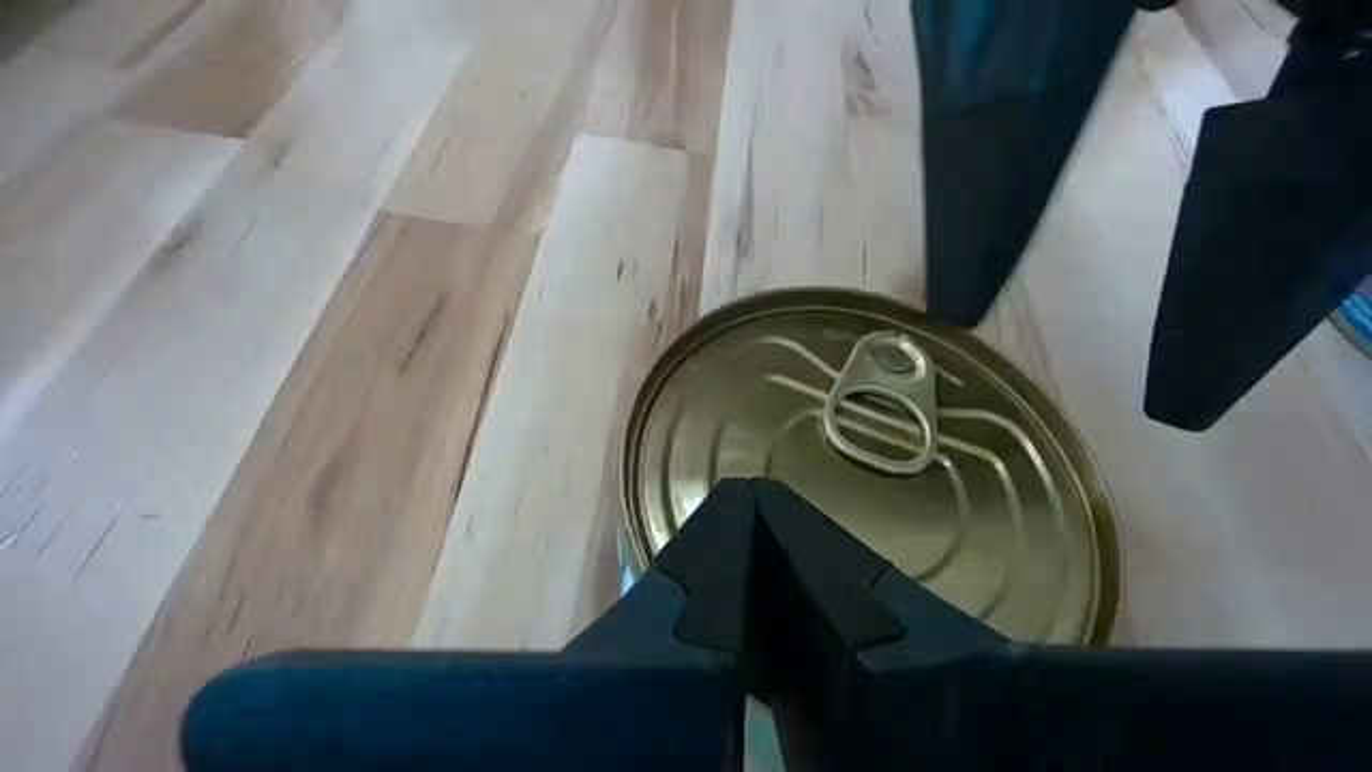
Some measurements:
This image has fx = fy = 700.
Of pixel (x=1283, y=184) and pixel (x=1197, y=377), pixel (x=1197, y=377) is lower.
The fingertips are 1.3 inches off the work surface.
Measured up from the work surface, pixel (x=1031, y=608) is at 1.2 inches.
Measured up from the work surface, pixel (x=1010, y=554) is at 1.2 inches.
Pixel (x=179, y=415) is 0.0 inches above the work surface.
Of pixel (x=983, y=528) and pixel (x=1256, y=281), pixel (x=983, y=528) is lower.
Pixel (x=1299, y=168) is 2.8 inches above the work surface.
